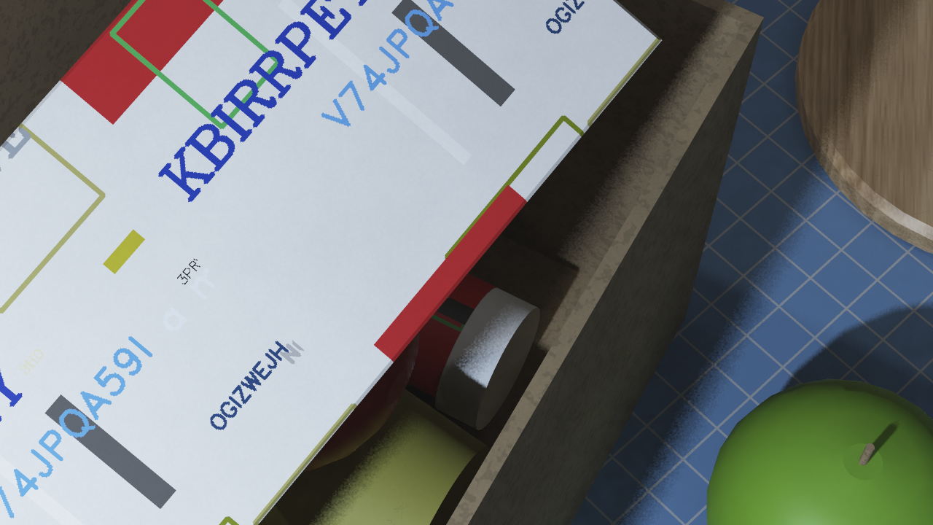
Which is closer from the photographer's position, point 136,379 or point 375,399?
point 136,379

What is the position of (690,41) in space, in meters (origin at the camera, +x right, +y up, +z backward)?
(0.062, 0.061, -0.515)

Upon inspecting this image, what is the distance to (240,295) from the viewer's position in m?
0.399

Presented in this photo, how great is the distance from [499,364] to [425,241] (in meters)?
0.188

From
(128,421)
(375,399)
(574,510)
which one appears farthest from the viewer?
(574,510)

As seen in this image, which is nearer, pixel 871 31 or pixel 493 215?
pixel 493 215

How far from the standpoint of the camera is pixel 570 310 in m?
0.642

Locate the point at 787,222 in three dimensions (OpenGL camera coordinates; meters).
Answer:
(0.114, 0.014, -0.665)

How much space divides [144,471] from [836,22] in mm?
386

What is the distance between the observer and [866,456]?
0.534m

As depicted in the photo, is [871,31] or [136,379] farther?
[871,31]

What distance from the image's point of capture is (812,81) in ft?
2.225

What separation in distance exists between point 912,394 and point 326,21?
12.04 inches

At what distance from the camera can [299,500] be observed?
530 millimetres

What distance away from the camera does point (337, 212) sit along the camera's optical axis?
403 millimetres

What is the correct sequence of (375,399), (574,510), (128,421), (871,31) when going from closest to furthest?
(128,421)
(375,399)
(574,510)
(871,31)

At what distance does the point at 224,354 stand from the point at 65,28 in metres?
0.208

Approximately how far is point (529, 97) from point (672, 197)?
9.1 cm

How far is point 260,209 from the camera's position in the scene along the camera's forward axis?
1.315ft

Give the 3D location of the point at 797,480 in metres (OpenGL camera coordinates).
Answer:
(0.096, -0.063, -0.540)

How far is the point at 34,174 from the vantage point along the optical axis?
1.294ft

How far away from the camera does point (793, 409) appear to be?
55.6cm

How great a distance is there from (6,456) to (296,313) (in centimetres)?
6.7
